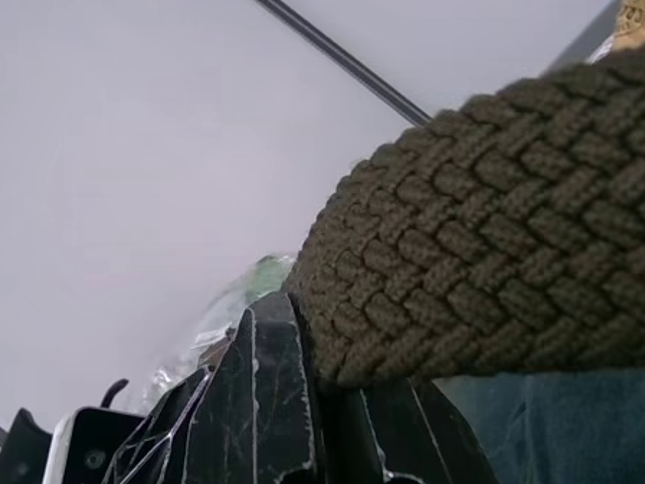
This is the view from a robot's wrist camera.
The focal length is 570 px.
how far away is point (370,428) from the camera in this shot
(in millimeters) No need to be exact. 63mm.
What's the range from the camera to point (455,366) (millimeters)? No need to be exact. 67mm.
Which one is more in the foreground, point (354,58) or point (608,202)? Point (608,202).
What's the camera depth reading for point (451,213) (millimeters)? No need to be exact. 69mm.
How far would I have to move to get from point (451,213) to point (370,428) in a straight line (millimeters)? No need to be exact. 26mm.
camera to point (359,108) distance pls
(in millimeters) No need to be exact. 870mm.
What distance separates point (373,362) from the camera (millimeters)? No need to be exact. 68mm.
